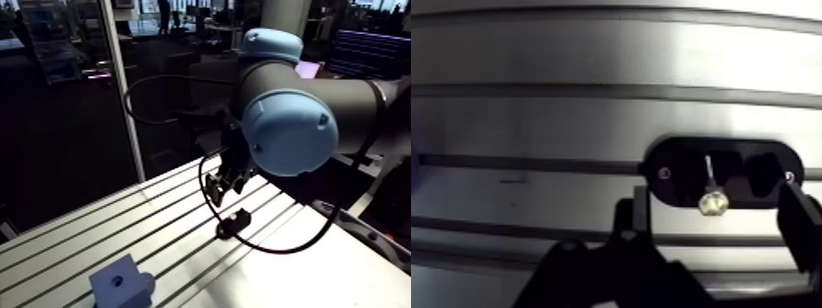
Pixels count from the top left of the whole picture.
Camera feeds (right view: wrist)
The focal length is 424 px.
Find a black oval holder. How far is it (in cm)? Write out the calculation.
Pixel: (674, 172)
Endpoints: (639, 171), (803, 173)
Size in pixels = √((803 − 639)² + (173 − 171)²) = 164 px
Actual size ≈ 10.8 cm
Distance from the camera = focal length × actual size ÷ size in pixels = 424 × 10.8 ÷ 164 = 27.9 cm
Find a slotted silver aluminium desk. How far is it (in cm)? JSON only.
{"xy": [617, 44], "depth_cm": 25.6}
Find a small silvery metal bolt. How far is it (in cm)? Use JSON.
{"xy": [710, 191], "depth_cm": 22.9}
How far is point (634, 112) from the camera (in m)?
0.266
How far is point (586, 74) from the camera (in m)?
0.261
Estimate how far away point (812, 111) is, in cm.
26.3
